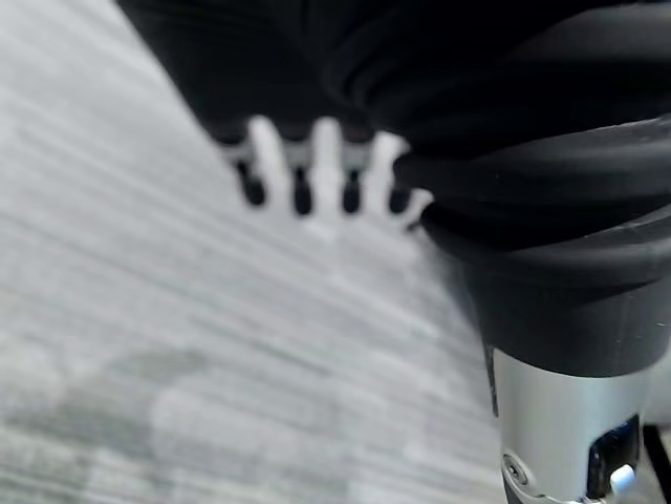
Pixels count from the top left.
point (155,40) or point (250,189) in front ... point (155,40)
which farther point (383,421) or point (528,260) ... point (383,421)
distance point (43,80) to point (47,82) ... 4mm
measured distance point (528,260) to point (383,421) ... 492mm
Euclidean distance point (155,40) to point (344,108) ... 52mm
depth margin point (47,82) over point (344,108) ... 327mm
